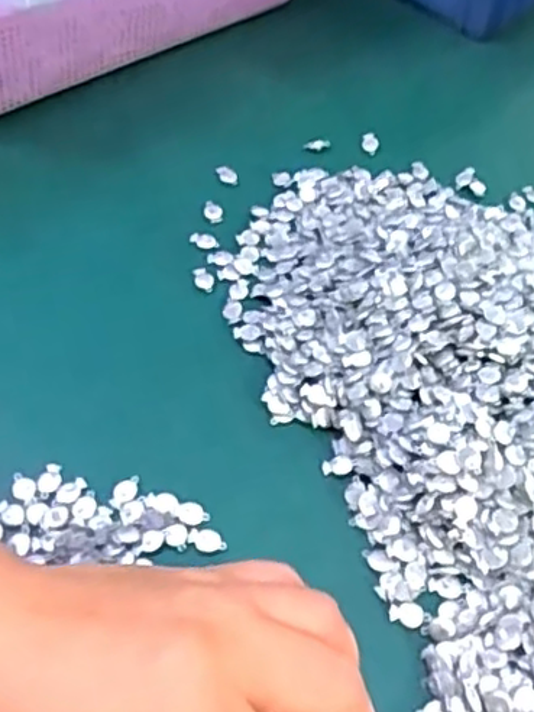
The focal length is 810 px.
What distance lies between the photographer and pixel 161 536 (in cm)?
30.4

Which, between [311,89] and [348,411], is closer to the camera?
[348,411]

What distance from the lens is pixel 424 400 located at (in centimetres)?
31.9

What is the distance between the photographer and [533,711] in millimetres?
270

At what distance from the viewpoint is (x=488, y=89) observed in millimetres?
464

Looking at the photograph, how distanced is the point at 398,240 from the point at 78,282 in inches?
5.79

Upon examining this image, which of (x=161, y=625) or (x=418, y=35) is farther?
(x=418, y=35)

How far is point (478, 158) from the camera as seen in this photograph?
42.8 cm

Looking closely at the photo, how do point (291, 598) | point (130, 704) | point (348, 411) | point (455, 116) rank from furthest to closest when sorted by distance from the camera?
point (455, 116) > point (348, 411) > point (291, 598) > point (130, 704)

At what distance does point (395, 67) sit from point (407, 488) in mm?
271

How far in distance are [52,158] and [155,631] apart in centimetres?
27.7

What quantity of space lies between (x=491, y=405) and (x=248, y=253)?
138 mm

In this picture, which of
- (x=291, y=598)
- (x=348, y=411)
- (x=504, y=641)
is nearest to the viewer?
(x=291, y=598)

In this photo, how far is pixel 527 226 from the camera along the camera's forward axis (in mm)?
399

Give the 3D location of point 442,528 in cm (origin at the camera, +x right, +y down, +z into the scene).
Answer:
(6.4, 6.2, 30.1)

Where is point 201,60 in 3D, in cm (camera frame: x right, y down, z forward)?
(-3.9, -17.9, 47.9)

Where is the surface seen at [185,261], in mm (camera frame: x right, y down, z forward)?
(-38, -45, 379)

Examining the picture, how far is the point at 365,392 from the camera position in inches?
12.94

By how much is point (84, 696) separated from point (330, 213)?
0.253 metres

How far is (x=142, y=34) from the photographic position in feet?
1.449

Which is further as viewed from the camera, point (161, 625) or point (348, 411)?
point (348, 411)

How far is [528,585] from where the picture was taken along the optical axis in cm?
29.1
